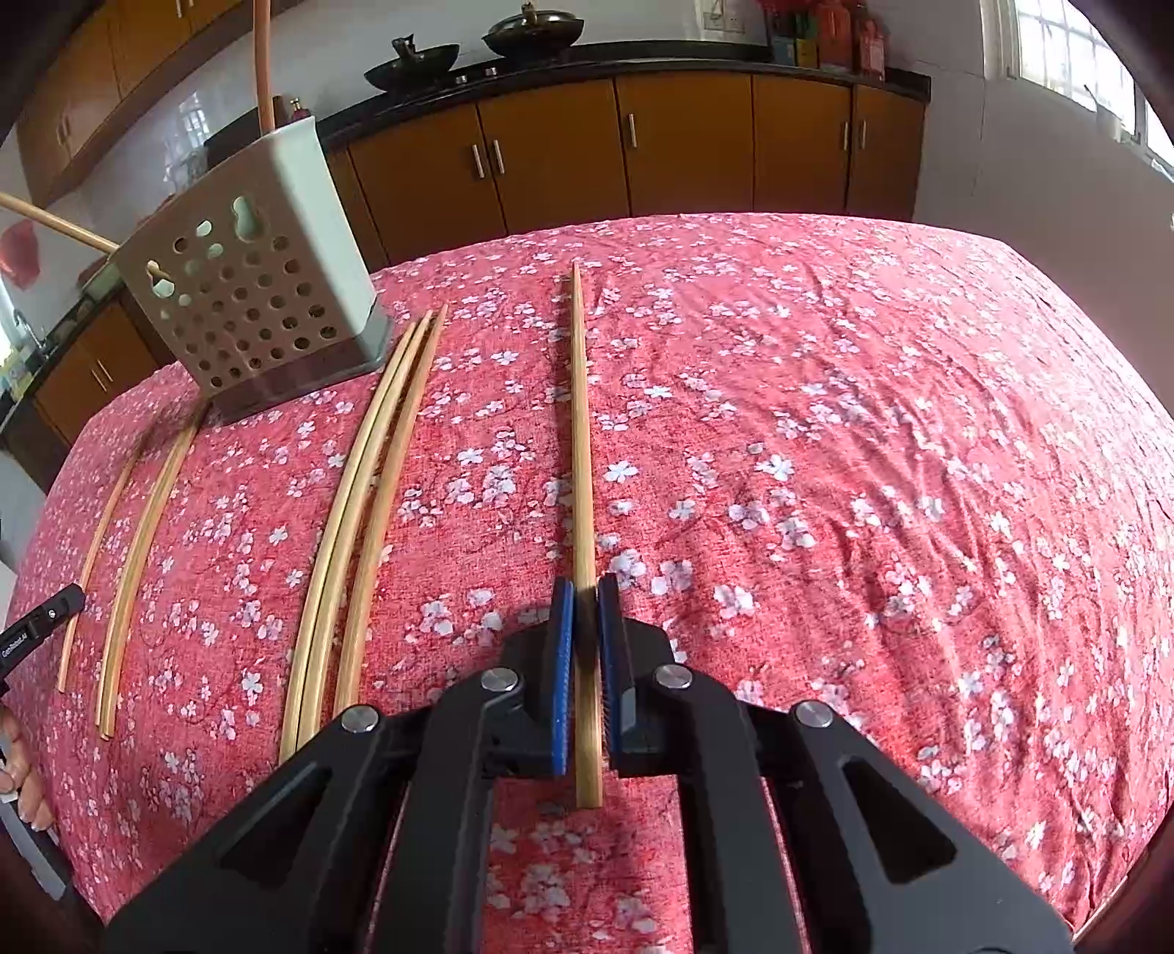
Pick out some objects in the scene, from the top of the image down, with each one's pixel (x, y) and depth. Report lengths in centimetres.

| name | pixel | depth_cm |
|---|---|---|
| wooden kitchen cabinet | [803, 135] | 101.1 |
| wooden kitchen cabinet | [689, 136] | 103.0 |
| wooden kitchen cabinet | [555, 157] | 105.2 |
| wooden kitchen cabinet | [428, 186] | 105.0 |
| wooden kitchen cabinet | [360, 219] | 107.7 |

